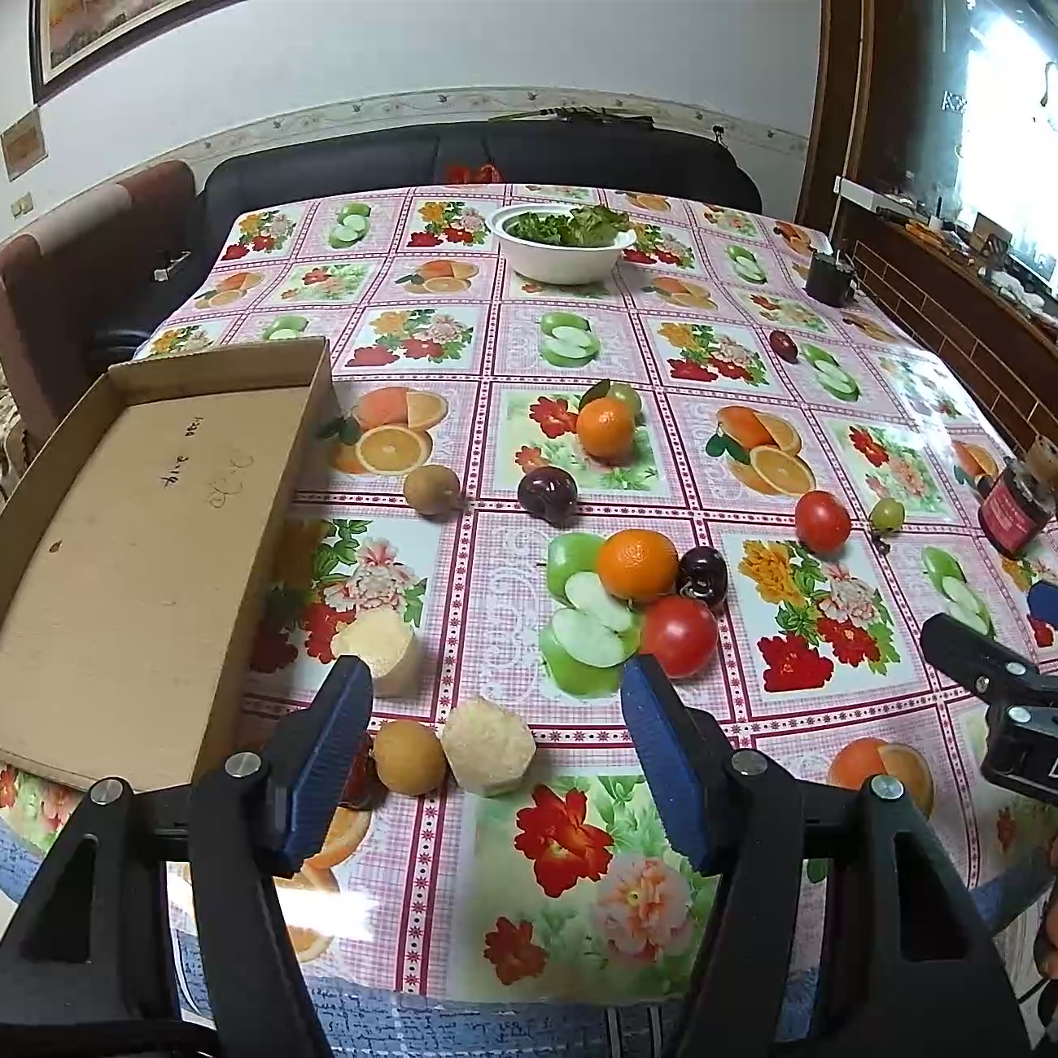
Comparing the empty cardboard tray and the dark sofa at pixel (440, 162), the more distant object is the dark sofa.
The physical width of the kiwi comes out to 2.7 centimetres.
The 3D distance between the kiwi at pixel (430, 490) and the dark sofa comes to 144.4 centimetres.
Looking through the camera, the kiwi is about 24.4 centimetres away.
